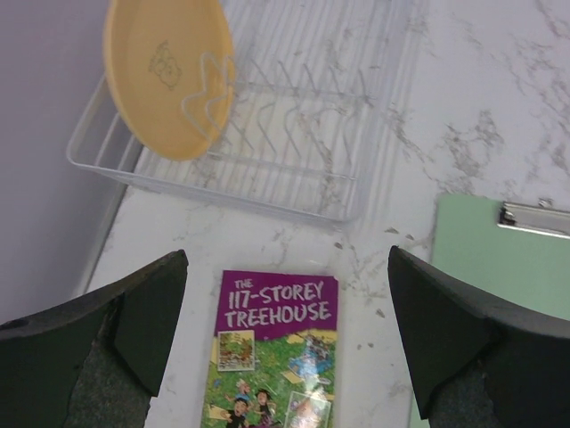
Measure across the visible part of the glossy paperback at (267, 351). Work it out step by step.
Real size ~ 12.7 cm
Edge pixels: (211, 348), (335, 356)
Apparent size = sqrt((335 - 211)**2 + (356 - 348)**2) = 124 px
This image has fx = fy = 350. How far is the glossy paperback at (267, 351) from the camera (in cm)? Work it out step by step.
Depth = focal length * real size / apparent size = 350 * 12.7 / 124 = 35.8 cm
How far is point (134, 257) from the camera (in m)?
0.43
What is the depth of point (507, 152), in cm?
40.1
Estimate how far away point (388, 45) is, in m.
0.47
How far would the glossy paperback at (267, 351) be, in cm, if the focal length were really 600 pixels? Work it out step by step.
Depth = focal length * real size / apparent size = 600 * 12.7 / 124 = 61.5 cm
